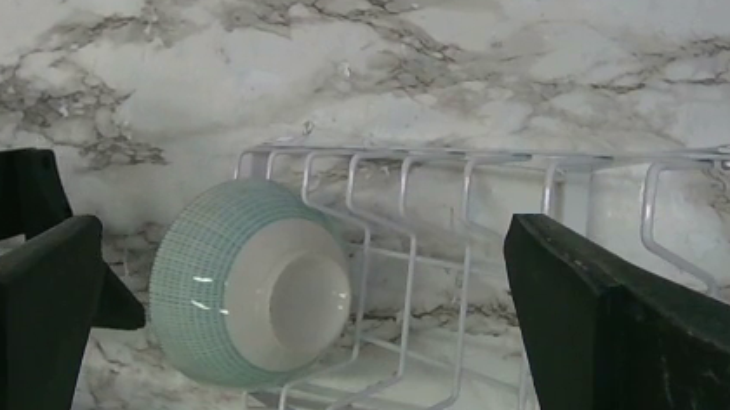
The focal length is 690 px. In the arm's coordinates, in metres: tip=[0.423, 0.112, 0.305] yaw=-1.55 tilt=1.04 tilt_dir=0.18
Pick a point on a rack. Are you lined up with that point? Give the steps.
Rack: at (423, 214)
Spot straight below the gripper: (434, 231)
Offset right in the image: about -0.007 m
Offset up in the image: about 0.011 m
Image right, in the arm's axes = (cos(yaw), sin(yaw)) = (cos(-1.55), sin(-1.55)) = (0.021, -1.000)
Image up, in the arm's axes = (-sin(yaw), cos(yaw)) = (1.000, 0.021)
Move = offset right * image right + offset up * image up = -0.007 * (0.021, -1.000) + 0.011 * (1.000, 0.021) = (0.011, 0.007) m
New position = tip + move = (0.423, 0.112) + (0.011, 0.007) = (0.434, 0.119) m
Distance to move = sqrt(0.011^2 + 0.007^2) = 0.013 m
Lined up (within 0.02 m)? 0.013 < 0.02, so yes
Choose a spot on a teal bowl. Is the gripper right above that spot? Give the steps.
Teal bowl: at (249, 277)
Spot straight below the gripper: (434, 231)
Offset right in the image: about -0.071 m
Offset up in the image: about -0.021 m
Image right, in the arm's axes = (cos(yaw), sin(yaw)) = (cos(-1.55), sin(-1.55)) = (0.021, -1.000)
Image up, in the arm's axes = (-sin(yaw), cos(yaw)) = (1.000, 0.021)
Move = offset right * image right + offset up * image up = -0.071 * (0.021, -1.000) + (-0.021) * (1.000, 0.021) = (-0.022, 0.071) m
New position = tip + move = (0.423, 0.112) + (-0.022, 0.071) = (0.401, 0.183) m
Distance to move = sqrt((-0.022)^2 + 0.071^2) = 0.074 m
Lined up (within 0.02 m)? 0.074 >= 0.02, so no
